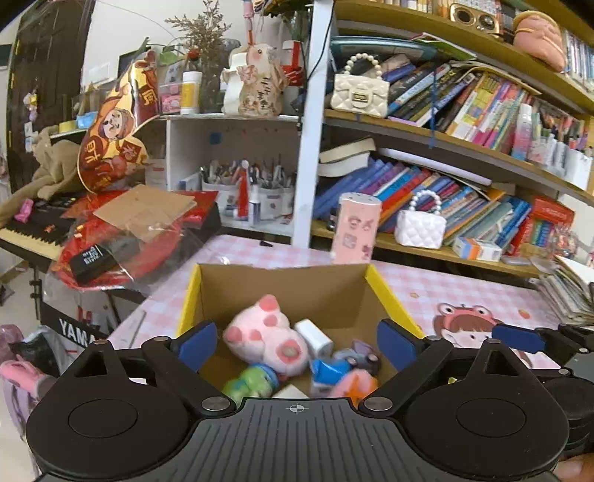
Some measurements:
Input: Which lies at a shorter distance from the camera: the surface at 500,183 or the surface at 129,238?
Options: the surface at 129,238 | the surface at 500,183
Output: the surface at 129,238
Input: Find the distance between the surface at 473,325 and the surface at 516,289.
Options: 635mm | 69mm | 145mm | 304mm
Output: 304mm
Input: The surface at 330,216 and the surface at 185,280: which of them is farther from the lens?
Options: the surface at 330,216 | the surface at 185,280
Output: the surface at 330,216
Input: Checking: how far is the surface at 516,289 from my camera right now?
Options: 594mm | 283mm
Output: 594mm
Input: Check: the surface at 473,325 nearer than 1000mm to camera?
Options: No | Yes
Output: Yes
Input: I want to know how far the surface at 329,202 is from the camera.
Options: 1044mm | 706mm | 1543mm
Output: 706mm
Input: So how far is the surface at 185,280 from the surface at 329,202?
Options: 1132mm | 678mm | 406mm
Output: 406mm
